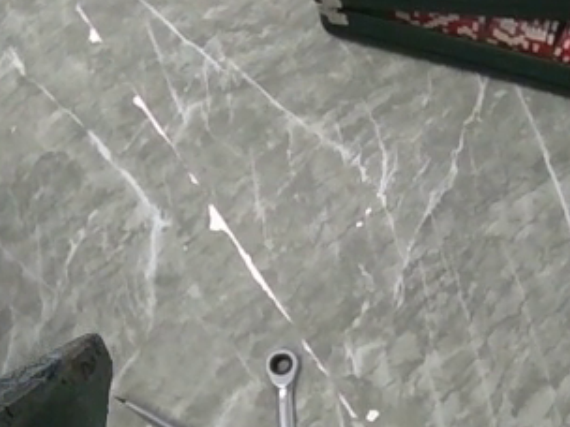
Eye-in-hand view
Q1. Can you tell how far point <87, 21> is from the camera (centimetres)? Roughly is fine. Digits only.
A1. 64

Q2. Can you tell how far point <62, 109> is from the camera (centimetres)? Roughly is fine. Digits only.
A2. 60

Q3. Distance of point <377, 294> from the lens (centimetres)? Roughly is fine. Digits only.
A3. 48

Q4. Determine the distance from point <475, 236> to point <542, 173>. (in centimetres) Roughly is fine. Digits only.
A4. 6

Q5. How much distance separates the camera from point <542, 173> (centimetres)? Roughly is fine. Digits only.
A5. 50

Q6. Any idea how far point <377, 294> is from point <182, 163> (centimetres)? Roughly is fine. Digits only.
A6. 17

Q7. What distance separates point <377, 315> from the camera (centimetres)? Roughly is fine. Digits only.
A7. 47

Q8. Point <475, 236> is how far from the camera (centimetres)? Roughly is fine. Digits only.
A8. 48

